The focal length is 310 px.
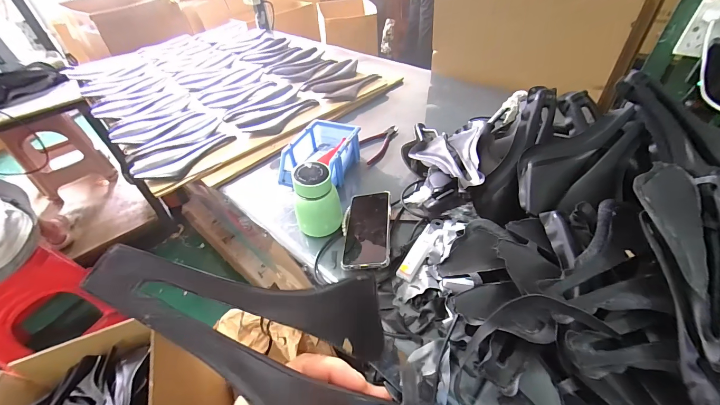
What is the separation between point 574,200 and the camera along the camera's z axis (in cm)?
42.9

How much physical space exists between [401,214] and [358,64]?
0.716m

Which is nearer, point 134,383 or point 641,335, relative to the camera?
point 641,335

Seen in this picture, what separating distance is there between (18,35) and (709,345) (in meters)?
2.414

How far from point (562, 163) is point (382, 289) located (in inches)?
12.88

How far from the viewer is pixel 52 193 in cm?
193.0

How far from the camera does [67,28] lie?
1.957m

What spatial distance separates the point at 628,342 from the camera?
0.343 metres

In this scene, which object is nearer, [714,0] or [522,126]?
[522,126]

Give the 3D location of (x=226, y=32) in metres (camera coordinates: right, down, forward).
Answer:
(-0.649, -0.826, 1.515)

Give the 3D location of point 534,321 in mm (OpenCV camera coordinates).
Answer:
(197, 134, 351)

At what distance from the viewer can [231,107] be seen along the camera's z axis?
93.1cm

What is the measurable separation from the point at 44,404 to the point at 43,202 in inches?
71.84

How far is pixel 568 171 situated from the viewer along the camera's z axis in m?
0.457

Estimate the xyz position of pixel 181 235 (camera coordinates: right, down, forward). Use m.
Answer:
(-1.014, 0.191, 1.772)

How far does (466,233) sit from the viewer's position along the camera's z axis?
1.392 ft

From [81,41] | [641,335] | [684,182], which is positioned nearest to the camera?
[641,335]

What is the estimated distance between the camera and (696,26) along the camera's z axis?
570 mm

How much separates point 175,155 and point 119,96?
55.5 cm

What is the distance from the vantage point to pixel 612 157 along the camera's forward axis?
43.3 centimetres

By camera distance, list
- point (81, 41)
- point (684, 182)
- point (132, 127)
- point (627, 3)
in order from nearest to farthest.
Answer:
point (684, 182), point (627, 3), point (132, 127), point (81, 41)

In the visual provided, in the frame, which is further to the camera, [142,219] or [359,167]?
[142,219]

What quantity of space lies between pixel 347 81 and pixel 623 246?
84.0 cm
